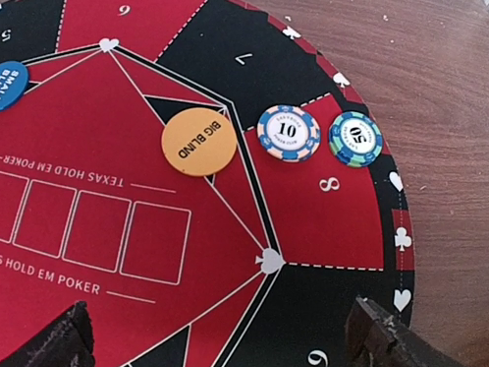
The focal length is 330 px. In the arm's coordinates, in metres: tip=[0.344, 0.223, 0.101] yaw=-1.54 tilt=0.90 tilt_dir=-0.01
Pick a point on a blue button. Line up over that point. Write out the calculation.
Blue button: pixel (2, 88)
Spot straight below the gripper: (215, 318)
Gap right in the image ≈ -0.169 m
Gap up in the image ≈ 0.155 m
Image right, in the arm's axes = (cos(yaw), sin(yaw)) = (cos(-1.54), sin(-1.54)) = (0.031, -1.000)
Image up, in the arm's axes = (-sin(yaw), cos(yaw)) = (1.000, 0.031)
Move = gap right × image right + gap up × image up = -0.169 × (0.031, -1.000) + 0.155 × (1.000, 0.031) = (0.150, 0.174) m
Goal = tip + move = (0.344, 0.223) + (0.150, 0.174) = (0.494, 0.397) m
Distance to move = √(0.150² + 0.174²) = 0.230 m
Lined up to begin with (within 0.02 m)? 0.230 ≥ 0.02, so no
